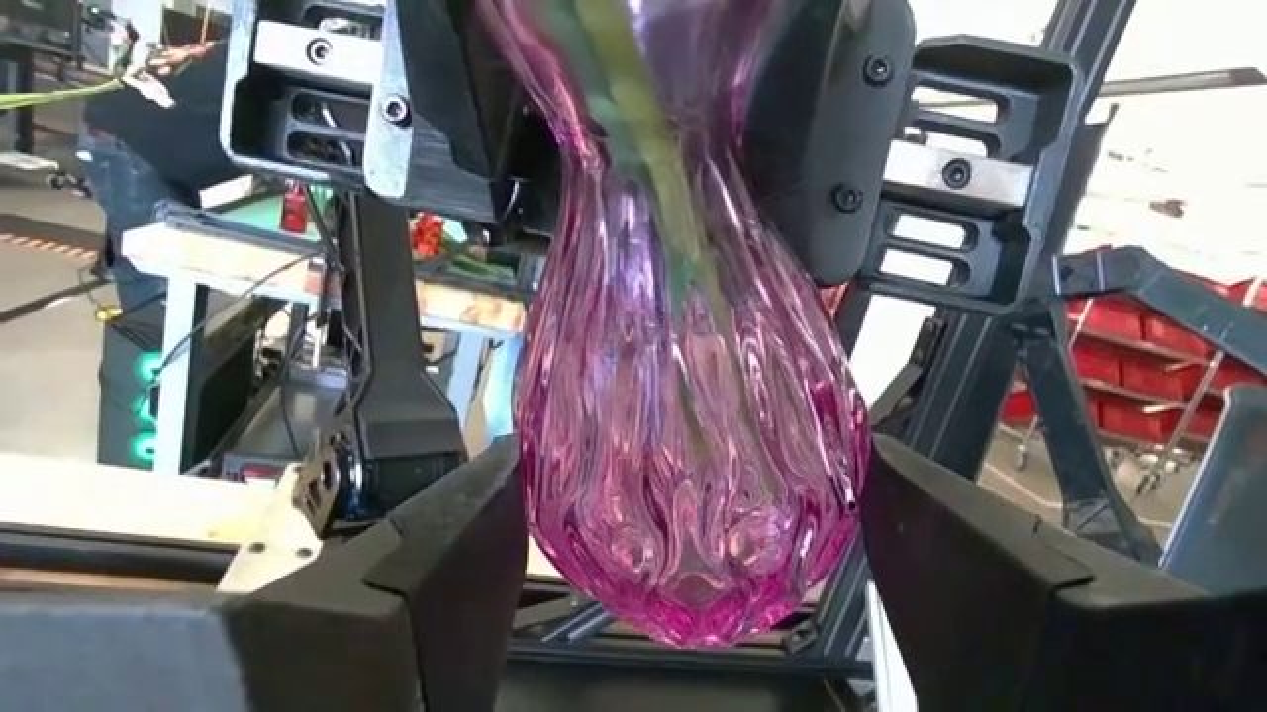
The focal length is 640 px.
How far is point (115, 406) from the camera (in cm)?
171.2
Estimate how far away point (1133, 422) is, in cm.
450.3
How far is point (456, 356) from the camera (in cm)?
159.1
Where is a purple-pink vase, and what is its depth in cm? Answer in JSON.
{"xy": [693, 414], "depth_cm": 9.4}
